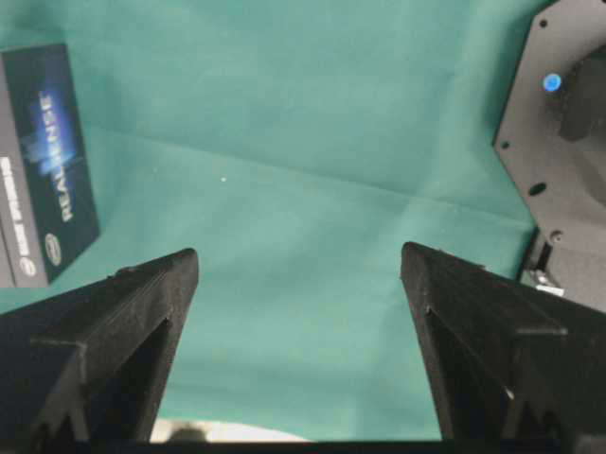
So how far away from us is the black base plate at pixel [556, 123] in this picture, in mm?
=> The black base plate at pixel [556, 123] sits about 397 mm away.
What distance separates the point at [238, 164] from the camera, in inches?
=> That's 17.5 in.
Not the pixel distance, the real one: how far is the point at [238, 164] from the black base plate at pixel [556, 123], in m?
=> I'd say 0.217 m.
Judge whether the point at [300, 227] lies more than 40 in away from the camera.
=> No.
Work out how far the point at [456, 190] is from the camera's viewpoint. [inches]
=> I'd estimate 17.4 in.
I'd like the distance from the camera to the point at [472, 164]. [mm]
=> Maybe 433 mm.
